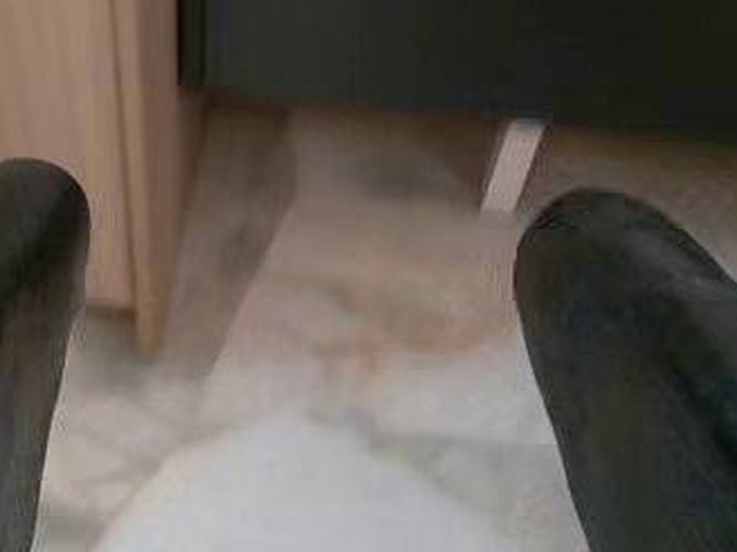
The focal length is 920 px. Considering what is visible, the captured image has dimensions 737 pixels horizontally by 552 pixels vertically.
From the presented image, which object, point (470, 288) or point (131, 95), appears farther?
point (470, 288)

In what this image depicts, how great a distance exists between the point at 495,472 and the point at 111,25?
56.9cm

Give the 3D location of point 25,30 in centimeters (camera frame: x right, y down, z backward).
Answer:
(-24.7, -17.7, -62.3)

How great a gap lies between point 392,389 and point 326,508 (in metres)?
0.15

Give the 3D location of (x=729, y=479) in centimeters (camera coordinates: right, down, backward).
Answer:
(2.5, 1.4, -7.0)

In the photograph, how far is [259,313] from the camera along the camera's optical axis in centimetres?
101.3

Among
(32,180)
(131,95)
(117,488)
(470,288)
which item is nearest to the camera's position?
(32,180)

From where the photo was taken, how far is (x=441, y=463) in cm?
93.4

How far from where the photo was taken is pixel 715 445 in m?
0.07

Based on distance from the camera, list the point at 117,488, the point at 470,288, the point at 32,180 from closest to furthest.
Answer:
1. the point at 32,180
2. the point at 117,488
3. the point at 470,288

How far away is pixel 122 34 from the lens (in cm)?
62.9

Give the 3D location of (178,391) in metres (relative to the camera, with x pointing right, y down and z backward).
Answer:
(-0.195, 0.118, -0.932)

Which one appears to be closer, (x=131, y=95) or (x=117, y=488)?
(x=131, y=95)

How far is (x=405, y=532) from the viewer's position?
2.888ft

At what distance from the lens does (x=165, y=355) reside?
957 millimetres

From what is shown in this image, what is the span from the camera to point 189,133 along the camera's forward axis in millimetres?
977

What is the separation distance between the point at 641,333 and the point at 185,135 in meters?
0.90

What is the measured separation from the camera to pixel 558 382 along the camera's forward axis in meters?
0.10

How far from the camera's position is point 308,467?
0.90 metres

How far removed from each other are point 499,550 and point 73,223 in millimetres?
842

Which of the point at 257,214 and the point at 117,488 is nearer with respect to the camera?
the point at 117,488

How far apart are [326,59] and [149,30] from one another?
22.8 centimetres

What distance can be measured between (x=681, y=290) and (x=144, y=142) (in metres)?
0.69
